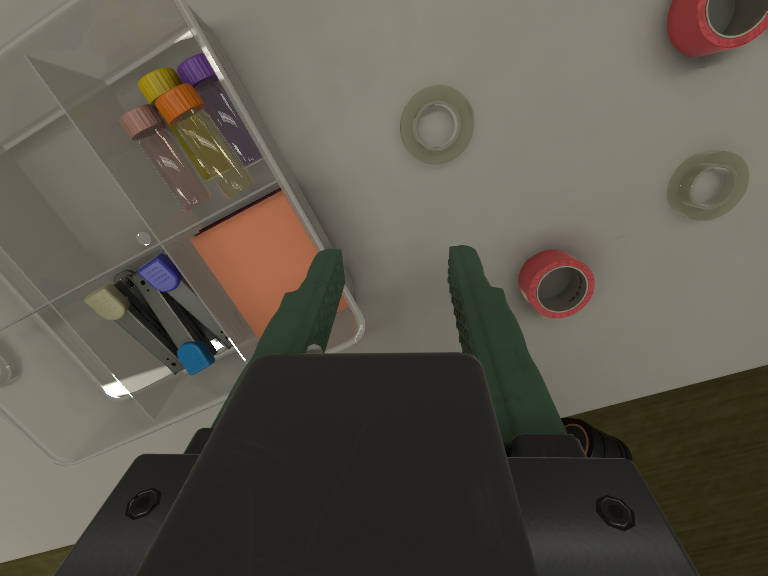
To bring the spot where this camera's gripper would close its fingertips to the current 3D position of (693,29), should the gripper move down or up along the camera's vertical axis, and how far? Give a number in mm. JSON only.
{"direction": "up", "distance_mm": 129}

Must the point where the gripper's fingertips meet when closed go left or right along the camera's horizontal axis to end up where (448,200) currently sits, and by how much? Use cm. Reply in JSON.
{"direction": "right", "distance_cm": 3.9}

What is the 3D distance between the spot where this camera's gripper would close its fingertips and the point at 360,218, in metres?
0.11

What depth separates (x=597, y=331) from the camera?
0.973 ft

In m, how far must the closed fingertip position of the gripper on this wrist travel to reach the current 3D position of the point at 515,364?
0.08

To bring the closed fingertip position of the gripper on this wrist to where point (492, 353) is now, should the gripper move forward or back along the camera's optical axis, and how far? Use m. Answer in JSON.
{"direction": "back", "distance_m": 0.070}

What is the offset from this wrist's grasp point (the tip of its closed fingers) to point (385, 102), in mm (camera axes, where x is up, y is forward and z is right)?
(105, 71, -4)

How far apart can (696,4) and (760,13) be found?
0.120 ft

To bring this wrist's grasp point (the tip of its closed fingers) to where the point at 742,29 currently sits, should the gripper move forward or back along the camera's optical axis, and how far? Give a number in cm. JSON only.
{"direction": "forward", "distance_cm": 4.1}

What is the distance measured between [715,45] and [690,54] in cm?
2.1

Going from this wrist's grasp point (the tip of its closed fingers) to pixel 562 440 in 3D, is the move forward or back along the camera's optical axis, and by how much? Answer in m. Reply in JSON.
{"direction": "back", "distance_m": 0.095}

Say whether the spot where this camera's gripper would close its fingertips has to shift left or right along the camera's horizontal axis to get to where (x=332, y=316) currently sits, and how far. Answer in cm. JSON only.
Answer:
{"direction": "left", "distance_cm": 2.4}

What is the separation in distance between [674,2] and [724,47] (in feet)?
0.12

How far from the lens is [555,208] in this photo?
262 millimetres

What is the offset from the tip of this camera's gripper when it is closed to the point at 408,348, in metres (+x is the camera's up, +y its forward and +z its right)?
(-0.058, 0.135, 0.014)

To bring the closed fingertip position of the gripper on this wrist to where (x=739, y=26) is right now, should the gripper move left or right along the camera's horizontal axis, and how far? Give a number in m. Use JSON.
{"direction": "right", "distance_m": 0.192}

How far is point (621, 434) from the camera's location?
1279 mm

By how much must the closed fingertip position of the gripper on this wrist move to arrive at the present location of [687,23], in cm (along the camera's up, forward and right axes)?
(13.3, 4.0, 15.9)

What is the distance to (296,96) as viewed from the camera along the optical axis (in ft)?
0.78

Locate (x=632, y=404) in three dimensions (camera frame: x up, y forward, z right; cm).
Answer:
(-37.3, 123.4, 79.6)
